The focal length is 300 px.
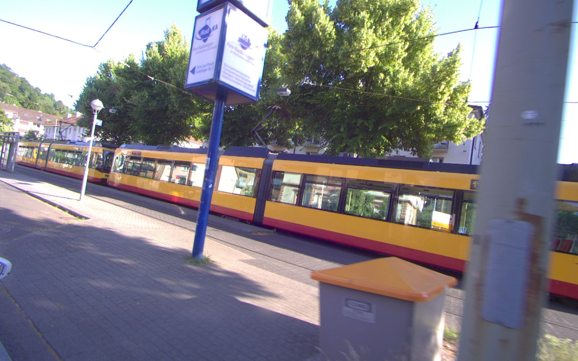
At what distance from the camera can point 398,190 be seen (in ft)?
31.5

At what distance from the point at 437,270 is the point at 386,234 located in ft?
6.72

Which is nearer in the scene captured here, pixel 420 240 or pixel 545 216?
pixel 545 216

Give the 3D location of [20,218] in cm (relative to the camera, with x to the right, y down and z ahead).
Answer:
(-663, 71, 731)

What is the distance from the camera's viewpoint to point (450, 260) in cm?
857

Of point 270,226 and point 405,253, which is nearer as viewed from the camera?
point 405,253

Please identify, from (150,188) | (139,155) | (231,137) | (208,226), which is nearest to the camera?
(208,226)

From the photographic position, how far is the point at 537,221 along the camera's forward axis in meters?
1.38

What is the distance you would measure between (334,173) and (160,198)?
36.4ft

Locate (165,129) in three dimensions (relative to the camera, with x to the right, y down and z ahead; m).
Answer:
(-11.49, -5.23, 27.39)

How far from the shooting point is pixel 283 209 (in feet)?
39.4

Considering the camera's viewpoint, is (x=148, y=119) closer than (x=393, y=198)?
No

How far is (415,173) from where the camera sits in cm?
943

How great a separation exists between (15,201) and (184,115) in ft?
58.9

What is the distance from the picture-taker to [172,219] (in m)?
11.6

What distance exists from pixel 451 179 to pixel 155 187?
1555 centimetres

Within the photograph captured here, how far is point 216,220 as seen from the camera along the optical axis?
12.5m

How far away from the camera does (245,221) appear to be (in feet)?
45.2

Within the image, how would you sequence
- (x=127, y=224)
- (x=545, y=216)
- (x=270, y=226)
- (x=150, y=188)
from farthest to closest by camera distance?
(x=150, y=188) > (x=270, y=226) > (x=127, y=224) > (x=545, y=216)

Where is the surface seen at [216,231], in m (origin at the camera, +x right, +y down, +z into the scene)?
(-2.60, 1.45, 10.47)

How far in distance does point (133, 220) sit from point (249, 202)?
4887mm

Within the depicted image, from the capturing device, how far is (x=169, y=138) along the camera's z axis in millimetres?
28233

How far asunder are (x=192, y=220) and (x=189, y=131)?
17001 millimetres
